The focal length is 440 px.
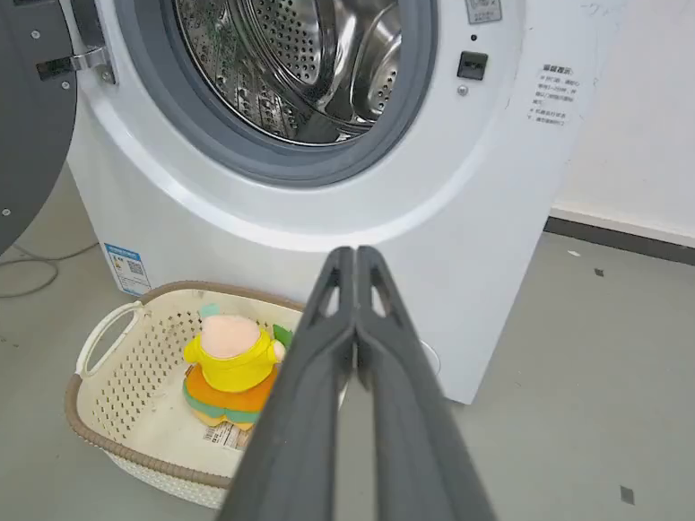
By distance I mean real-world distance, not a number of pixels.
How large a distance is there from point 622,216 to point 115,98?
92.4cm

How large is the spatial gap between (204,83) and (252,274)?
0.843 ft

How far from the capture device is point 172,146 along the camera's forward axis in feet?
1.75

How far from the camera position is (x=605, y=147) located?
2.659 feet

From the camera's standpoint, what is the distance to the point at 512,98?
0.35 m

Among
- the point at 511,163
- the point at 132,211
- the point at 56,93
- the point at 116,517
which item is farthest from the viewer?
the point at 132,211

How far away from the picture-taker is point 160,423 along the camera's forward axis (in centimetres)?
61.2

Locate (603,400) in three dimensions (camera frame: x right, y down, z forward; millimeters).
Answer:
(390, 213, 669)

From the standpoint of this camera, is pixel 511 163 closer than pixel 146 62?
Yes

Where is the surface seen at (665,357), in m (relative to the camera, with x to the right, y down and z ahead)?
(0.534, 0.163, 0.730)

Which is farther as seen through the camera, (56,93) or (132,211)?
(132,211)

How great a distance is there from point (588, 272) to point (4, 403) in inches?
40.67

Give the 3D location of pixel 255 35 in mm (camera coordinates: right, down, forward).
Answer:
(-171, -418, 789)

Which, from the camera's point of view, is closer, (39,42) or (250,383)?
(39,42)

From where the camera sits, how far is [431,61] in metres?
0.37

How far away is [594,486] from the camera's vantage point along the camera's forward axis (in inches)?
22.67

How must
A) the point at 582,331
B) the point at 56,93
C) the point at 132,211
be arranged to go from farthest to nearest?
the point at 582,331, the point at 132,211, the point at 56,93

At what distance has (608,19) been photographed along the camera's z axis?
0.30 metres

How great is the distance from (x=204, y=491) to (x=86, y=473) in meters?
0.22

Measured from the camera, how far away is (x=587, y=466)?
1.951ft

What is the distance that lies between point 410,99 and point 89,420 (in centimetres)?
48.7

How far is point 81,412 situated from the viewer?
47.7 centimetres

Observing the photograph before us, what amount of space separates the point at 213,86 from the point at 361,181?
251 millimetres
